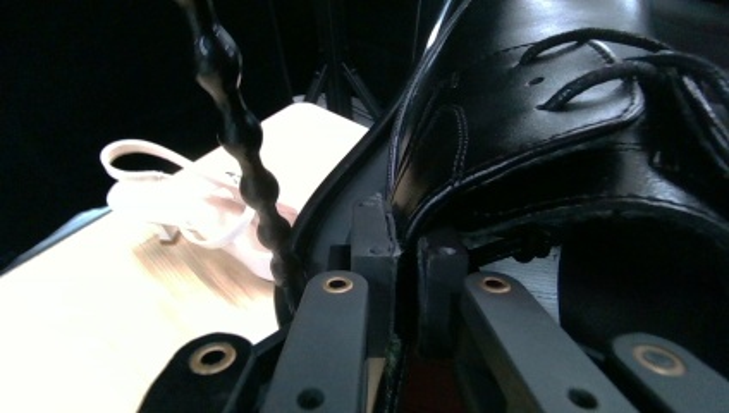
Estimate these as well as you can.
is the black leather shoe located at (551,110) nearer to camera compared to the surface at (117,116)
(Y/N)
Y.
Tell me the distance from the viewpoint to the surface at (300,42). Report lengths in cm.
The depth is 135.6 cm.
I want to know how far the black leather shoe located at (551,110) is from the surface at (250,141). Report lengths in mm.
Looks like 96 mm.
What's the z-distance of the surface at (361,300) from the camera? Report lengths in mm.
67 mm, roughly.
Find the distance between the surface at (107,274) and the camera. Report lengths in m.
I'd say 0.346 m.
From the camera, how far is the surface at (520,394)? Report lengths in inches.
Somewhere near 2.0 in.
